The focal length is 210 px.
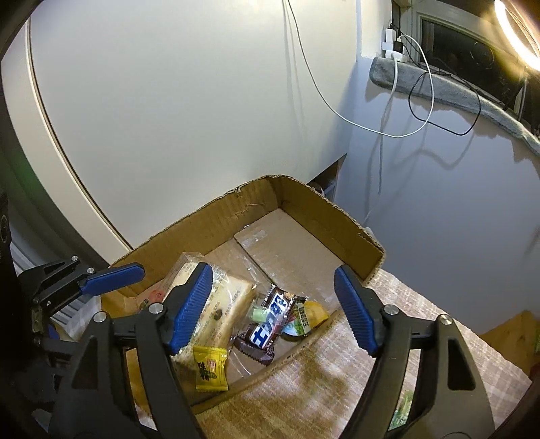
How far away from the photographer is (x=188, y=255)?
193 millimetres

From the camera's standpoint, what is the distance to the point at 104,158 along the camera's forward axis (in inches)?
6.70

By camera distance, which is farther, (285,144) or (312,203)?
(285,144)

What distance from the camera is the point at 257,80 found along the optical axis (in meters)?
0.27

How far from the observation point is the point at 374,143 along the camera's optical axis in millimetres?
531

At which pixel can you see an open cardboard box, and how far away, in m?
(331, 216), 0.215 m

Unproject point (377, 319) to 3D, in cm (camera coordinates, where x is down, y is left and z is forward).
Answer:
(4.1, -4.1, 6.6)

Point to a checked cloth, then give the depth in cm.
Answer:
(337, 378), 14.4 cm

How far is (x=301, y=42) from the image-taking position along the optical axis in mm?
270

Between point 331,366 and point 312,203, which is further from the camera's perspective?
point 312,203

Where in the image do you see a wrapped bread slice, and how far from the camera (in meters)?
(222, 304), 0.171 meters

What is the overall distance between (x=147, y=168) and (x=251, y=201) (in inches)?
5.52

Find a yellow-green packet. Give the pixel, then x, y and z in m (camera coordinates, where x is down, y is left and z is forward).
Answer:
[309, 315], at (0.092, -0.034, 0.168)

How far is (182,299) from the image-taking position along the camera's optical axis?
8.1 centimetres

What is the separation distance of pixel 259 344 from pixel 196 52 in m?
0.32

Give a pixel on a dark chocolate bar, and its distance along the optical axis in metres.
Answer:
(266, 324), 0.168 metres

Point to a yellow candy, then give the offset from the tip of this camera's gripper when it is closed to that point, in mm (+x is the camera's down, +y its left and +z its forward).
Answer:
(211, 368), offset (84, 48, -6)

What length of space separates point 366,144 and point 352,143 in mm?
50

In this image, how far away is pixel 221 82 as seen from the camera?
9.05 inches

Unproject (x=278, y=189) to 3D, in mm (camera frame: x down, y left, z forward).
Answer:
(-30, -9, 268)

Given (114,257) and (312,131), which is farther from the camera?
(312,131)

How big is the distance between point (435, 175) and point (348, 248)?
1.444 feet

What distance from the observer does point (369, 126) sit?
0.51m
